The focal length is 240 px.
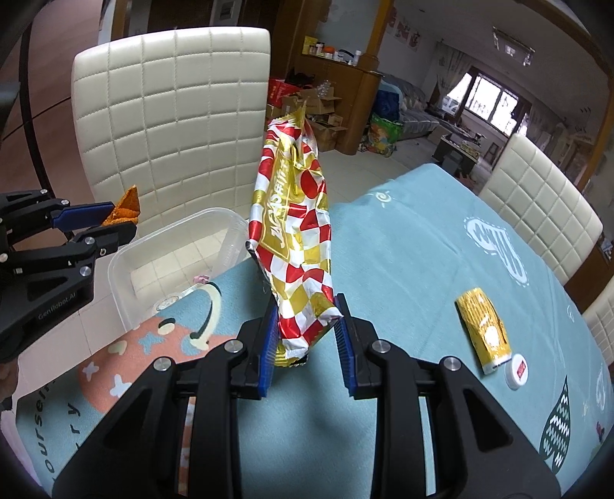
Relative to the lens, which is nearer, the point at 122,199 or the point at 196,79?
the point at 122,199

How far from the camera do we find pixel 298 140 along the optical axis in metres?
0.173

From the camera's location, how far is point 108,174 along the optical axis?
0.291 m

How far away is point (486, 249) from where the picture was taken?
284mm

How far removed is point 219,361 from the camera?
0.067 m

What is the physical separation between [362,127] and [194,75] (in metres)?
2.038

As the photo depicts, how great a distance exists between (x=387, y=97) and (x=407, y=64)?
8.038ft

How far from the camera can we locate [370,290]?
0.192m

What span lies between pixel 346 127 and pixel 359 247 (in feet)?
6.964

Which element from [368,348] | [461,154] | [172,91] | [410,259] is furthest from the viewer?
[461,154]

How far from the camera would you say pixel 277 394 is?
124mm

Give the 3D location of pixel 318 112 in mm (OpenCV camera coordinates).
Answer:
(111, -1205, 1888)

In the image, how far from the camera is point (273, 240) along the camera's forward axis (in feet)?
0.416

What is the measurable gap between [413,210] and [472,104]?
595.0cm

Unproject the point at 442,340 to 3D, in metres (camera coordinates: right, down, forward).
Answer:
(0.119, 0.083, 0.171)

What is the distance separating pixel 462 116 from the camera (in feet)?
13.239

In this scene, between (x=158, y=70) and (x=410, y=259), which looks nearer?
(x=410, y=259)

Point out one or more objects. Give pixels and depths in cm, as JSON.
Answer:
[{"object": "snack wrapper", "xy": [295, 238], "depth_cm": 13.9}]
